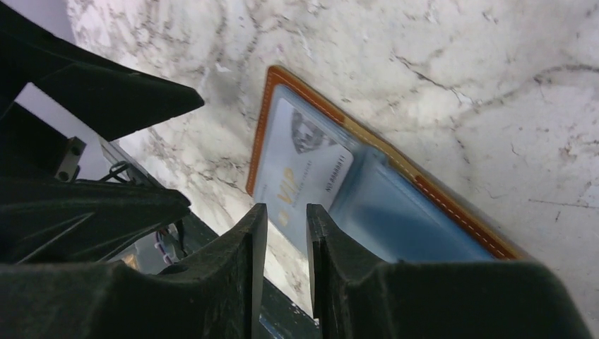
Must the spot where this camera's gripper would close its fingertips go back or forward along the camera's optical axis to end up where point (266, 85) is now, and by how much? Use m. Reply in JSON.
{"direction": "forward", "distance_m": 0.037}

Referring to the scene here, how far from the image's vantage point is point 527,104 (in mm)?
96

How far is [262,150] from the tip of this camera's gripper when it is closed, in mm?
56

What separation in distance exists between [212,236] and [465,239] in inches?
10.99

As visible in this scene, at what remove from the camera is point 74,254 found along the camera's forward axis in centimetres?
14.4

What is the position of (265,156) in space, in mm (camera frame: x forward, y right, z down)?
(190, -22, -9)

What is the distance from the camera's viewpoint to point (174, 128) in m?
0.32

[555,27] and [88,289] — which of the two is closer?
[88,289]

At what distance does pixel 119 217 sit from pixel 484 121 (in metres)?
0.15

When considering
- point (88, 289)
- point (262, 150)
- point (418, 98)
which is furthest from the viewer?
point (262, 150)

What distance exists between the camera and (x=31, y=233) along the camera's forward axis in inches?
5.04

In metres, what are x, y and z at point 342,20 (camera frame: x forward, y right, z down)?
(0.135, 0.018, -0.067)

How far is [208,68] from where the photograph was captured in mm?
233

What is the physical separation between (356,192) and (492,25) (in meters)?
0.08

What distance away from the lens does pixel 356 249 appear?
0.09 meters

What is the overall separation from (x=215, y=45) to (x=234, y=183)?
0.11 metres

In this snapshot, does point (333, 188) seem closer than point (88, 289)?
No

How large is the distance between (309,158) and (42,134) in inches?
6.47

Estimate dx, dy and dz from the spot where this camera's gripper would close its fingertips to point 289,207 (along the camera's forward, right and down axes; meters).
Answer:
(0.039, 0.000, 0.004)

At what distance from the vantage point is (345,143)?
0.14 m

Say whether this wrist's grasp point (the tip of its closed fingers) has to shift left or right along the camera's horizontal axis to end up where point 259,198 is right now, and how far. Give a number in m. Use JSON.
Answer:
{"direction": "left", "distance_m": 0.022}

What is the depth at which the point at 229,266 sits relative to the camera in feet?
0.25

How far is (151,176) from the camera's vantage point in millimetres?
446

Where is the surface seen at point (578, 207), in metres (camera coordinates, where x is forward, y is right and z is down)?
(0.095, 0.087, 0.011)

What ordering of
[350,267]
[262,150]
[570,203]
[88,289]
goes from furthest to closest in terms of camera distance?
[262,150] → [570,203] → [350,267] → [88,289]

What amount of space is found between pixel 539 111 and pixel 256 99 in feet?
0.50

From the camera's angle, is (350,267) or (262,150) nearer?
(350,267)
